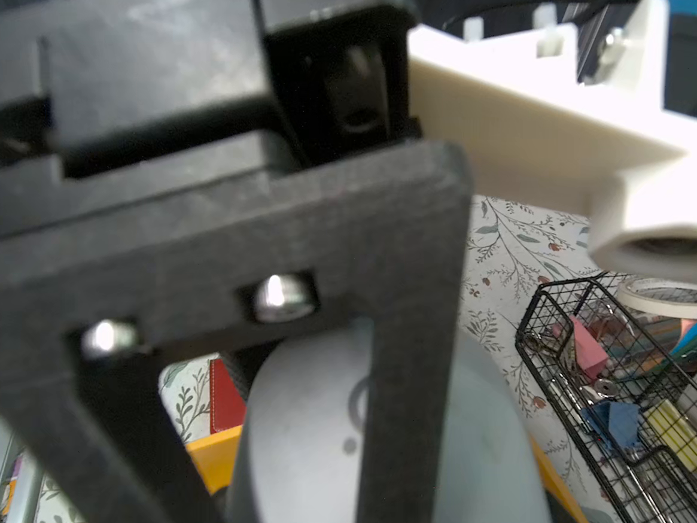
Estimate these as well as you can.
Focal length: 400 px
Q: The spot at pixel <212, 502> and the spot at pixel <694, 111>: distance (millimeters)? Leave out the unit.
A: 101
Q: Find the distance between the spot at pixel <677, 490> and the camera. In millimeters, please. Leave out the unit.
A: 276
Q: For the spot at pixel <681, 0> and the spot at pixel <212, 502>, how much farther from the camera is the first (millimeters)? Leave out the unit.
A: 30
